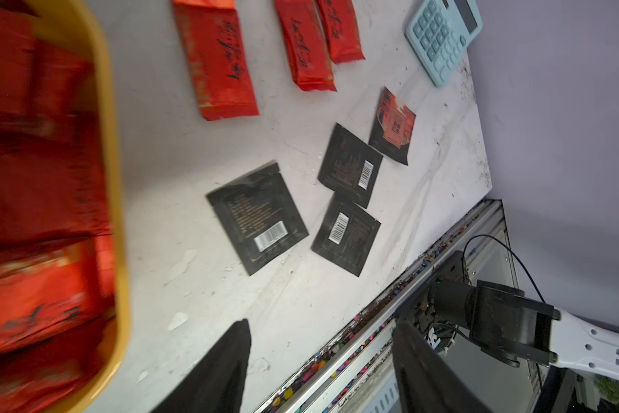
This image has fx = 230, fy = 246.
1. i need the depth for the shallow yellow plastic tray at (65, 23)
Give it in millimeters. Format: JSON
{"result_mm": 140}
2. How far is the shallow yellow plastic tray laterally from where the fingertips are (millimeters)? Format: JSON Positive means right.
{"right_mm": -157}
